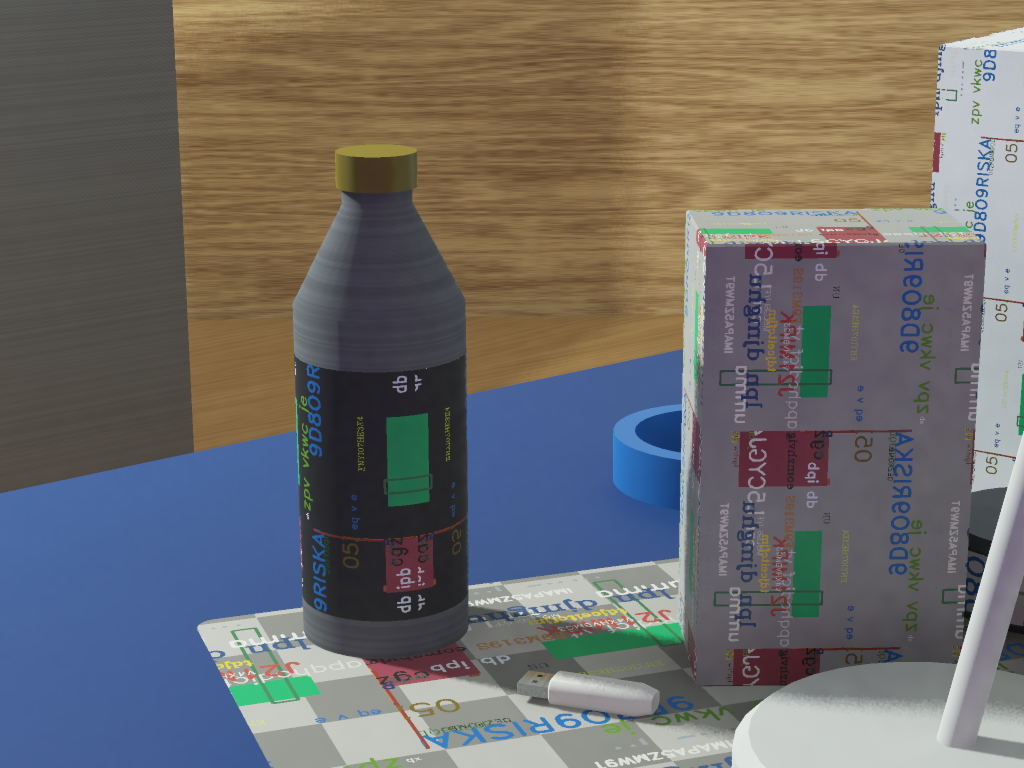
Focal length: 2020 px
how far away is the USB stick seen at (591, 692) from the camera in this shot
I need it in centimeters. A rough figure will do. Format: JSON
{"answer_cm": 71}
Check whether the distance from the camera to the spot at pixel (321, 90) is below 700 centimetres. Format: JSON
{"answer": true}
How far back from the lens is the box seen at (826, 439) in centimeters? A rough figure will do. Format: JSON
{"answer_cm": 71}
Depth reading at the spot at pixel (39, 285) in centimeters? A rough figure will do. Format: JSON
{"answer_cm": 200}
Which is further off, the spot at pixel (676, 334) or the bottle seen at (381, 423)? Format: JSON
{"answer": "spot at pixel (676, 334)"}
